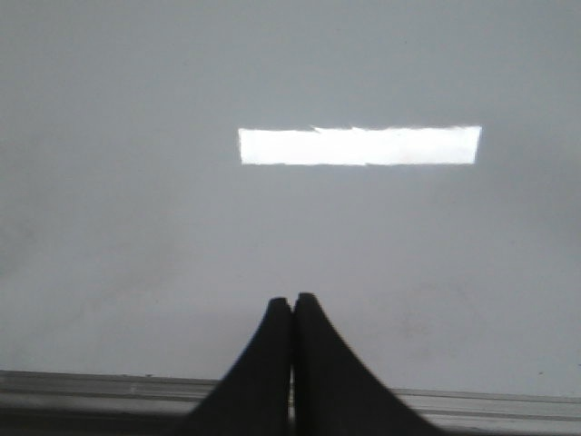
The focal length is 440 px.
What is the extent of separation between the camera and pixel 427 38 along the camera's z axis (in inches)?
12.19

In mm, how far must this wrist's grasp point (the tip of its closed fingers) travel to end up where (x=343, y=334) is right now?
142

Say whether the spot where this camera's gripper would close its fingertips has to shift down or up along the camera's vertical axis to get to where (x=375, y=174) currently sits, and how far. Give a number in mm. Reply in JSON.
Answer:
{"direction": "up", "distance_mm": 53}

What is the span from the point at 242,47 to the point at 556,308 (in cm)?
25.6

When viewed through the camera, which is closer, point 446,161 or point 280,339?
point 280,339

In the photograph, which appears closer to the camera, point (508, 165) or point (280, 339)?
point (280, 339)

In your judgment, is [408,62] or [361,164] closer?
[361,164]

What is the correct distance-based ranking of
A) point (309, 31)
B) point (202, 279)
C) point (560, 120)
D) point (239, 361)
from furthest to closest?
point (309, 31), point (560, 120), point (202, 279), point (239, 361)

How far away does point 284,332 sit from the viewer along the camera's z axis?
0.092 meters

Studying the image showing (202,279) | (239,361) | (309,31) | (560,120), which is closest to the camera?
(239,361)

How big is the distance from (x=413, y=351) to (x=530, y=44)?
0.724 feet

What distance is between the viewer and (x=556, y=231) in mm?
264

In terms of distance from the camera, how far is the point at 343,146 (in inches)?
11.32

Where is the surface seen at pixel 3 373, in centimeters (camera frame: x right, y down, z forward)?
(-16.4, 9.3, 25.1)

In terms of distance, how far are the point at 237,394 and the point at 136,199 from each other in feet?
0.757

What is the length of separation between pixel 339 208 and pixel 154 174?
0.120m

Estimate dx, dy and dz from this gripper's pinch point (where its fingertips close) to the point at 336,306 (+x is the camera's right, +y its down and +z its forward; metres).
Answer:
(0.024, 0.025, 0.139)

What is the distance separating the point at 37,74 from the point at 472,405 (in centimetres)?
34.7

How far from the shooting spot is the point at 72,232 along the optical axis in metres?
0.276

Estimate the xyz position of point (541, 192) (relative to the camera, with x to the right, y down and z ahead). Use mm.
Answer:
(150, -10, 272)

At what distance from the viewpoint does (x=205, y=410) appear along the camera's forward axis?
0.067 m

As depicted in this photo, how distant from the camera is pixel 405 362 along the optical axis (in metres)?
0.245

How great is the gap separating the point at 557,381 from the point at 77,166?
0.309 metres

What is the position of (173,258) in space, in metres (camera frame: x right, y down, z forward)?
(-0.072, 0.030, 0.268)

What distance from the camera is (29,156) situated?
0.294 meters

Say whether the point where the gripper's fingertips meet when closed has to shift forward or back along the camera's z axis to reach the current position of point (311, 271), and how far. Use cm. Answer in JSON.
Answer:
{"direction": "forward", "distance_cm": 14.5}

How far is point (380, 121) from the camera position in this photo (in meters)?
0.292
